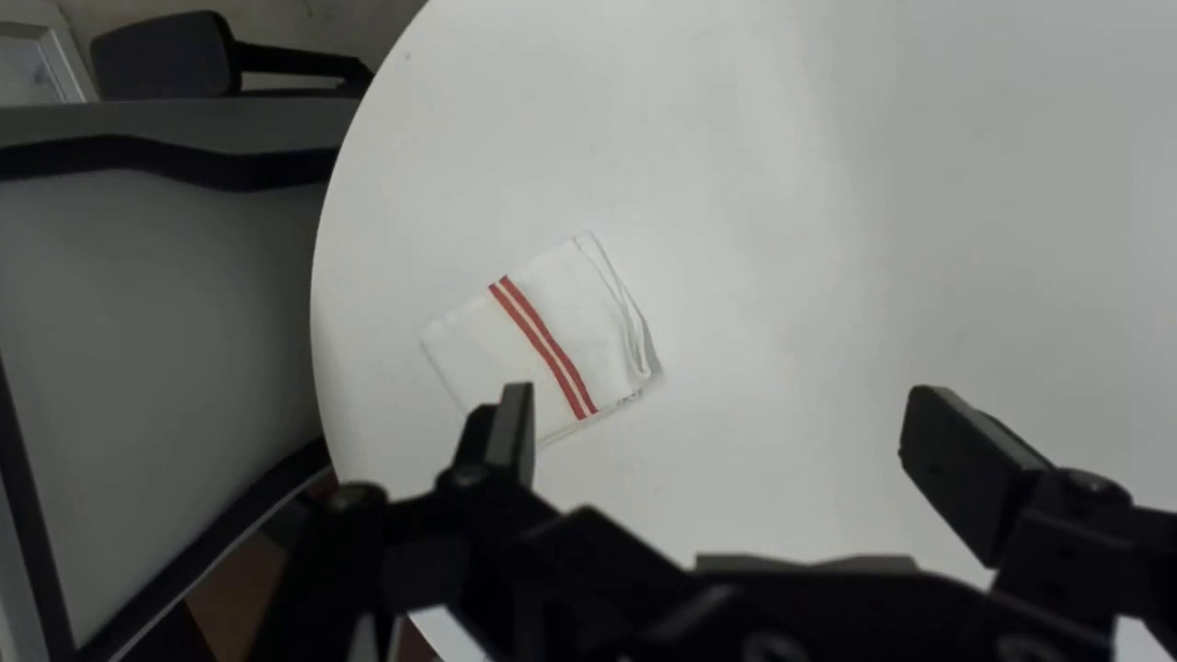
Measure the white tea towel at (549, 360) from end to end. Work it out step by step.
True size ~ 14.3 cm
Edges: (501, 277), (583, 420)
Apparent size = sqrt((583 - 501)**2 + (420 - 277)**2) = 165 px
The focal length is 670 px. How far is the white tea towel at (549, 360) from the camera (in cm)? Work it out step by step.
Depth = focal length * true size / apparent size = 670 * 14.3 / 165 = 58.1 cm
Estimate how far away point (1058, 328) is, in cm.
44.9
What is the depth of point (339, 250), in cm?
65.1
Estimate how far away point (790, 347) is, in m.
0.514
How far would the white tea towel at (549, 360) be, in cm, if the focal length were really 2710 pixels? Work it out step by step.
Depth = focal length * true size / apparent size = 2710 * 14.3 / 165 = 234.9 cm
